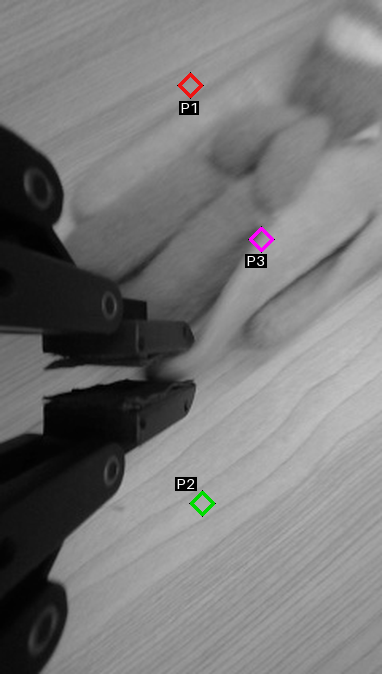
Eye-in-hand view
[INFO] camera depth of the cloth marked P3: 0.10 m.
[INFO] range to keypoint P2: 0.15 m.
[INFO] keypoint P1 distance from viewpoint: 0.14 m.
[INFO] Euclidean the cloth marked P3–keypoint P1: 0.09 m.
